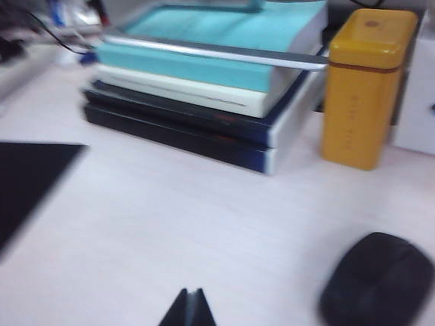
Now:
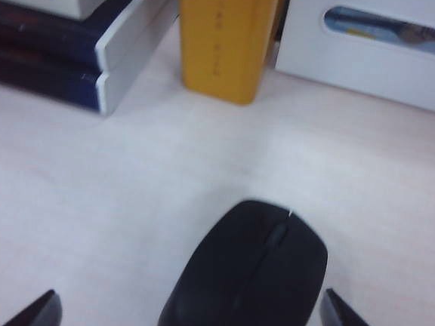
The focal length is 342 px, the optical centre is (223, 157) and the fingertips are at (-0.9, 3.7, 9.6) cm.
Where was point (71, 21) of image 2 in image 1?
[256, 119]
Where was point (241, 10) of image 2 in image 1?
[368, 108]
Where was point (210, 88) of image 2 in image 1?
[342, 158]
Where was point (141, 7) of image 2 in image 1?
[296, 109]
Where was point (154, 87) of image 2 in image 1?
[300, 158]
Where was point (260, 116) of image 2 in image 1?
[381, 178]
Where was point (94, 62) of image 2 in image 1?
[269, 143]
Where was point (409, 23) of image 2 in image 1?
out of view
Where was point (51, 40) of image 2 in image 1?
[244, 130]
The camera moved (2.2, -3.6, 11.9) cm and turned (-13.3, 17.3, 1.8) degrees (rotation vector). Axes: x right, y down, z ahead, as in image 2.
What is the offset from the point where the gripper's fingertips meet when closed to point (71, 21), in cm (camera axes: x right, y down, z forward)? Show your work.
In image 1: (256, 119)
Lens distortion: small
With the camera's turn undone = (256, 119) rotated by (13.3, -17.3, -1.8) degrees = (147, 33)
Shift in x = 147 - 71 = 76 px
Pixels from centre = 147 - 223 = -76 px
Depth = (focal length * move right - pixels from centre * move ahead) / shift = (342 * 2.2 - (-76) * 11.9) / 76 = (752.4 - (-904.4)) / 76 = 1656.8 / 76 = 21.8 cm
Right of the camera = (x - centre x) * depth / focal length = (71 - 223) * 21.8 / 342 = -9.7 cm
Down from the camera = (y - centre y) * depth / focal length = (21 - 157) * 21.8 / 342 = -8.7 cm
Offset = (right, down, depth) - fingertips = (-9.7, -8.7, 21.8) - (-0.9, 3.7, 9.6) = (-8.8, -12.4, 12.2) cm
Is that point where the fingertips would close? no
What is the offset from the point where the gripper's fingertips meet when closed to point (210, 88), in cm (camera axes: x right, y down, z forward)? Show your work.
In image 1: (342, 158)
Lens distortion: small
With the camera's turn undone = (342, 158) rotated by (13.3, -17.3, -1.8) degrees = (234, 77)
Shift in x = 234 - 210 = 24 px
Pixels from centre = 234 - 223 = 11 px
Depth = (focal length * move right - pixels from centre * move ahead) / shift = (342 * 2.2 - 11 * 11.9) / 24 = (752.4 - 130.9) / 24 = 621.5 / 24 = 25.9 cm
Right of the camera = (x - centre x) * depth / focal length = (210 - 223) * 25.9 / 342 = -1.0 cm
Down from the camera = (y - centre y) * depth / focal length = (88 - 157) * 25.9 / 342 = -5.2 cm
Offset = (right, down, depth) - fingertips = (-1.0, -5.2, 25.9) - (-0.9, 3.7, 9.6) = (-0.1, -8.9, 16.3) cm
Is that point where the fingertips would close? no
